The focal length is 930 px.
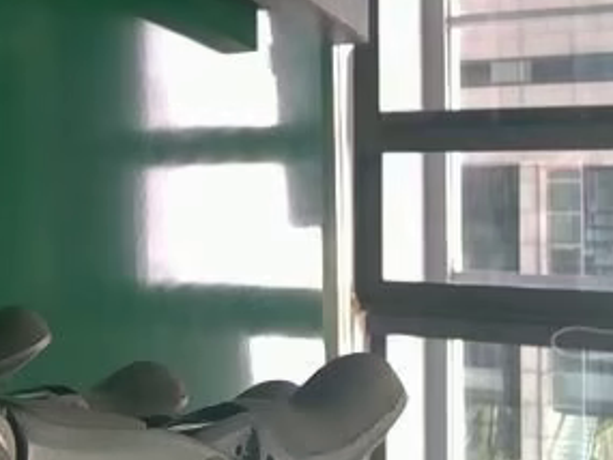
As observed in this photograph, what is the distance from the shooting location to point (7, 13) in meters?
0.360

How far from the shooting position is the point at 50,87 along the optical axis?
15.47 inches

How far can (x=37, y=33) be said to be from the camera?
0.380 metres

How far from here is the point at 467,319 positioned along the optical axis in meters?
2.567

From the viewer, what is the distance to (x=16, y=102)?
1.220 ft

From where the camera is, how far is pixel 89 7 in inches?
16.37

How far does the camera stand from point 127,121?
1.505ft

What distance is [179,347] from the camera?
0.530m

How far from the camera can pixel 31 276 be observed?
1.286 feet
